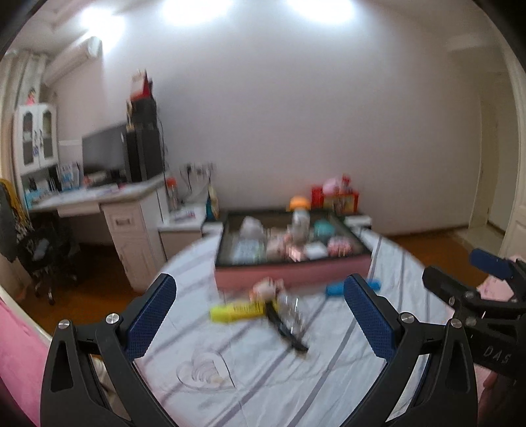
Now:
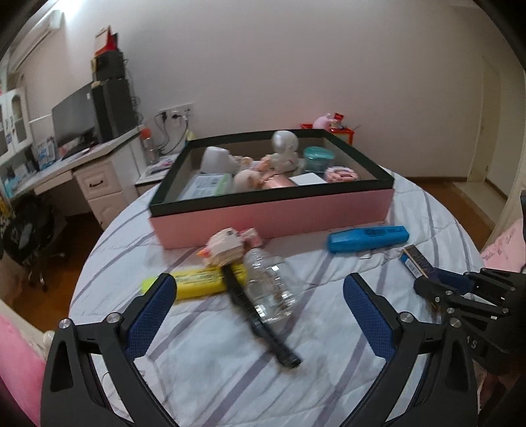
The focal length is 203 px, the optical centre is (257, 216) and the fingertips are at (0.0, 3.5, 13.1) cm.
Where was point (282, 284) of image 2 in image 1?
[298, 312]
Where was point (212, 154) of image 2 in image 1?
[248, 224]
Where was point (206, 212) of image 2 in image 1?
[253, 270]
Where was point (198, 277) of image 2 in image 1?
[246, 307]
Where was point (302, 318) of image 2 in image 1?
[309, 331]
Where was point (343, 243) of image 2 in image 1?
[334, 292]
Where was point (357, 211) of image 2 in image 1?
[346, 272]
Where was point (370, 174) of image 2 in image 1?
[357, 249]
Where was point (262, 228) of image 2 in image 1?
[286, 280]
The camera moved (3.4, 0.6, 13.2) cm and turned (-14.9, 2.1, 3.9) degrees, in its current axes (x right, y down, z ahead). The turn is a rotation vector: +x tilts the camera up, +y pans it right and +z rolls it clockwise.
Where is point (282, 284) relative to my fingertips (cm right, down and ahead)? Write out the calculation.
In image 1: (298, 312)
Lens distortion: too large to triangulate
Estimated depth ≈ 14.2 cm
Right of the camera ≈ 1.8 cm
Down from the camera ≈ 5.0 cm
Offset = (right, down, depth) - fingertips = (1.8, 5.0, 14.2) - (0.0, 3.5, 13.1) = (1.8, 1.5, 1.1) cm
If I closed now, would that point be between the fingertips? maybe
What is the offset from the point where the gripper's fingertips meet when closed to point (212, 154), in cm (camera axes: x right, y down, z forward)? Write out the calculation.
In image 1: (248, 224)
Lens distortion: too large to triangulate
Estimated depth ≈ 29.4 cm
Right of the camera ≈ -7.0 cm
Down from the camera ≈ -9.4 cm
Offset = (right, down, depth) - fingertips = (-7.0, -9.4, 29.4) - (0.0, 3.5, 13.1) = (-7.0, -12.9, 16.3) cm
If I closed now, would that point be between the fingertips? no
